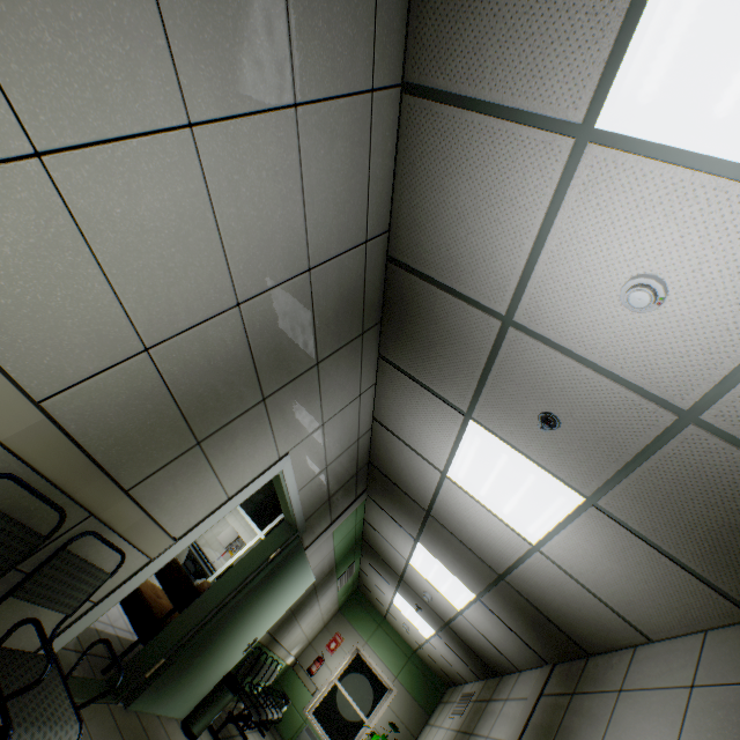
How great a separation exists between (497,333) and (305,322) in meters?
1.25

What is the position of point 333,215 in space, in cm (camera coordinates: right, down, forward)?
(-21, -88, 211)

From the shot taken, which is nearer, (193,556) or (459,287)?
(459,287)

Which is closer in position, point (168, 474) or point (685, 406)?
point (685, 406)

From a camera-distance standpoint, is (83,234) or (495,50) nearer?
(83,234)

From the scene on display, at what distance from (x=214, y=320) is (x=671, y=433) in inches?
96.1

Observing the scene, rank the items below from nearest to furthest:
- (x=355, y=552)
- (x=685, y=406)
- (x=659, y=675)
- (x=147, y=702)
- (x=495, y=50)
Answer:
1. (x=495, y=50)
2. (x=685, y=406)
3. (x=659, y=675)
4. (x=147, y=702)
5. (x=355, y=552)

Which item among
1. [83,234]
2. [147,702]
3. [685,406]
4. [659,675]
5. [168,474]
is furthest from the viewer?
[147,702]

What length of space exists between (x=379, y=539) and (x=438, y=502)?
2.73 metres

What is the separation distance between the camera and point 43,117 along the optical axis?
1071mm

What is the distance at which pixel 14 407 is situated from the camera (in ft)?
4.52

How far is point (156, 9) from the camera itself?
1125 mm

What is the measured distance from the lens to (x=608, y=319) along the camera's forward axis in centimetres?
184

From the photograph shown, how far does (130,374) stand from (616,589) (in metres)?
3.61

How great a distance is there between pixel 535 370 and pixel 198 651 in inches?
170

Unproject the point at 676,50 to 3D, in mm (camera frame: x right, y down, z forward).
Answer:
(1026, -1068, 1236)

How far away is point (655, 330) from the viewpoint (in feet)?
5.65

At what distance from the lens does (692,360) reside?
66.1 inches

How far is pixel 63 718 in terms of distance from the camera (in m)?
1.73

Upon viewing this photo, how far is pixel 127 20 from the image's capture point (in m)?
1.09

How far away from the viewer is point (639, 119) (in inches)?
54.6

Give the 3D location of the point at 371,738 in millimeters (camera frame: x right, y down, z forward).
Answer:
(35, 7480, 7516)

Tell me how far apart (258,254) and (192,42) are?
822mm
